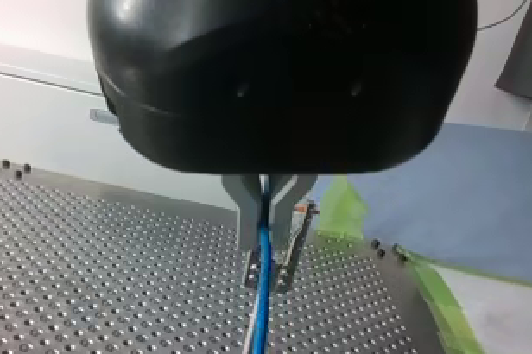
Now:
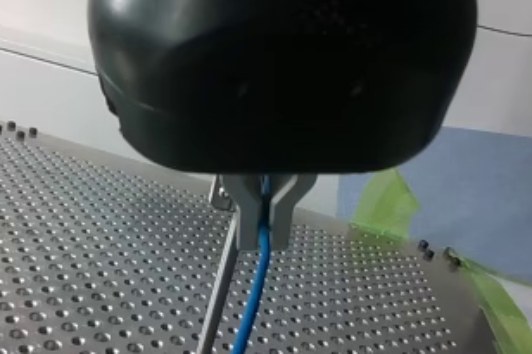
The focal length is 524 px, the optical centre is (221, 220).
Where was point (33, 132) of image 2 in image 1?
[27, 168]
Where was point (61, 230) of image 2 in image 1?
[90, 277]
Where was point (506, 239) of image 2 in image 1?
[442, 225]
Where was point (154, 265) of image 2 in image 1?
[173, 300]
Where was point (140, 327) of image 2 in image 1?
out of view
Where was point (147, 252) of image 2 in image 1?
[164, 289]
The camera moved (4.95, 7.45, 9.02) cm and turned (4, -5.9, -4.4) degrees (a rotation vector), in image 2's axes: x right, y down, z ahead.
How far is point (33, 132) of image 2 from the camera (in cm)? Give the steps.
Same point in image 1: (27, 168)
Lens distortion: small
With the camera's turn undone = (27, 168) rotated by (-4, 5.9, 4.4) degrees = (90, 194)
Shift in y = 194 - 132 = 62 px
Pixels from centre = 194 - 220 = -26 px
Depth = (focal length × move down - pixels from centre × move ahead) / shift = (524 × 7.45 - (-26) × 9.02) / 62 = (3903.8 - (-234.52)) / 62 = 4138.32 / 62 = 66.7 cm
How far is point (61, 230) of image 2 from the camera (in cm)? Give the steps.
Same point in image 1: (90, 277)
Lens distortion: small
With the camera's turn undone = (90, 277) rotated by (-4, 5.9, 4.4) degrees = (140, 305)
Shift in x = 140 - 61 = 79 px
Pixels from centre = 140 - 221 = -81 px
Depth = (focal length × move right - pixels from centre × move ahead) / shift = (524 × 4.95 - (-81) × 9.02) / 79 = (2593.8 - (-730.62)) / 79 = 3324.42 / 79 = 42.1 cm
